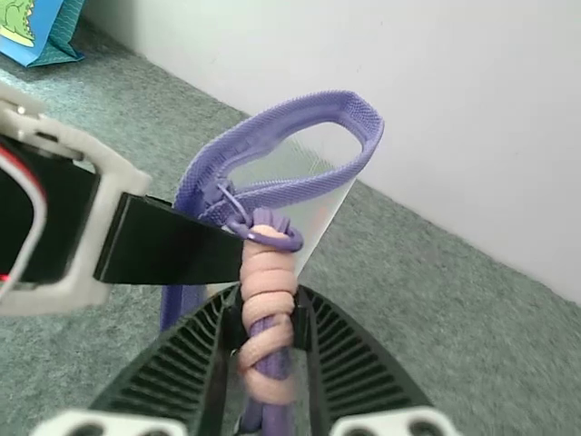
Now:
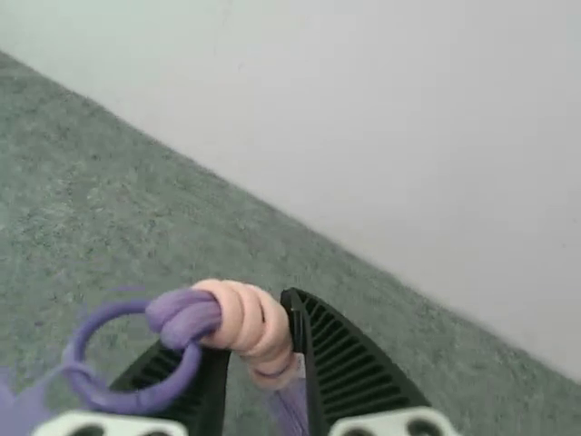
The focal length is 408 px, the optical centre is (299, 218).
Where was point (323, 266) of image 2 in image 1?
[409, 225]
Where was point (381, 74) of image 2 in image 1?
[454, 76]
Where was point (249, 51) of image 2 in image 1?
[362, 69]
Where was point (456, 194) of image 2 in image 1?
[511, 160]
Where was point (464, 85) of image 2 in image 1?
[512, 78]
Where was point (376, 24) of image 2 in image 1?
[451, 44]
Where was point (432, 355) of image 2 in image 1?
[498, 290]
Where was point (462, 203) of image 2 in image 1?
[516, 167]
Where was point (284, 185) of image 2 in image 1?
[379, 167]
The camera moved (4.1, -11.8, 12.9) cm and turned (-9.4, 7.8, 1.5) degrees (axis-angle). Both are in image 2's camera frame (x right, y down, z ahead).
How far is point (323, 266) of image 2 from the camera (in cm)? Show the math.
Same point in image 1: (409, 225)
Lens distortion: small
Without the rotation = (409, 225) rotated by (9.4, -7.8, -1.5) degrees = (351, 156)
Parallax in y = 156 - 266 = -110 px
Pixels from centre = 156 - 218 = -62 px
Depth = (focal length * move down - pixels from centre * move ahead) / parallax = (408 * (-11.8) - (-62) * 12.9) / (-110) = (-4814.4 - (-799.8)) / (-110) = -4014.6 / (-110) = 36.5 cm
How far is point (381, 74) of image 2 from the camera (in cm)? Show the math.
Same point in image 1: (454, 76)
Lens distortion: small
Without the rotation = (454, 76) rotated by (9.4, -7.8, -1.5) degrees = (397, 0)
Parallax in y = 0 - 74 = -74 px
Pixels from centre = 0 - 218 = -218 px
Depth = (focal length * move down - pixels from centre * move ahead) / parallax = (408 * (-11.8) - (-218) * 12.9) / (-74) = (-4814.4 - (-2812.2)) / (-74) = -2002.2 / (-74) = 27.1 cm
